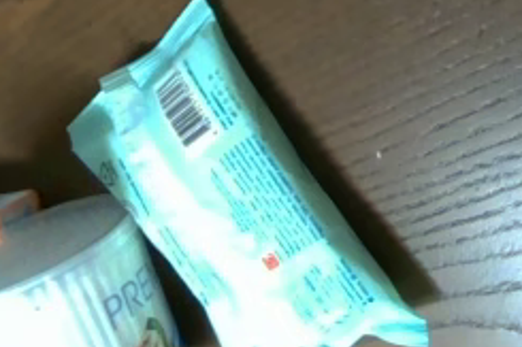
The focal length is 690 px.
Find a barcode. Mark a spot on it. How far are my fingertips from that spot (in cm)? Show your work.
Where the fingertips would meet: at (288, 332), depth ≈ 9.5 cm
Barcode: at (184, 113), depth ≈ 23.2 cm
Ahead = object depth - fingertip depth = 23.2 - 9.5 = 13.7 cm
Right of the fingertips ≈ -3.5 cm
Down from the fingertips ≈ -2.3 cm
Straight-line distance = √(ahead² + right² + down²) = √(13.7² + (-3.5)² + (-2.3)²) = 14.3 cm
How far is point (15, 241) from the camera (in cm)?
26.4
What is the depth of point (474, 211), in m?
0.215
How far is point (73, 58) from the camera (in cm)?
27.3
